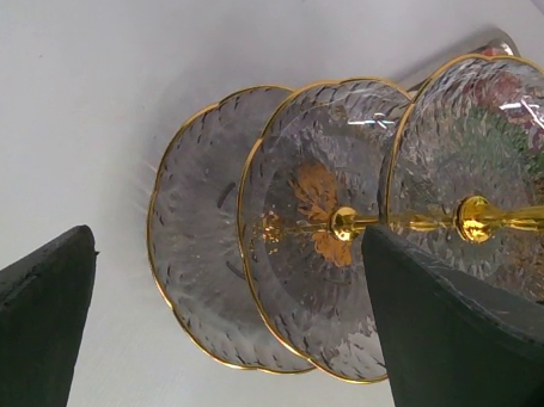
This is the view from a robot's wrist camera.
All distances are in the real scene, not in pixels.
Prompt: Quick check: how far is point (209, 8) from point (37, 69)?
Response: About 16.2 centimeters

Prompt: Is point (286, 357) further back in the scene than point (489, 281)?
Response: Yes

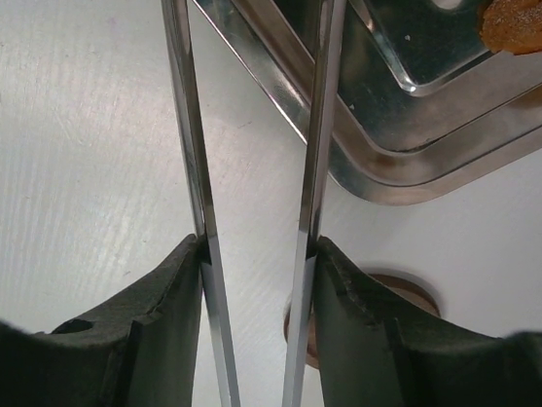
Prompt: Quick check: how far is point (464, 193) from point (30, 236)?
Response: About 21.5 centimeters

Prompt: Is point (363, 317) further back in the scene than point (127, 191)?
Response: No

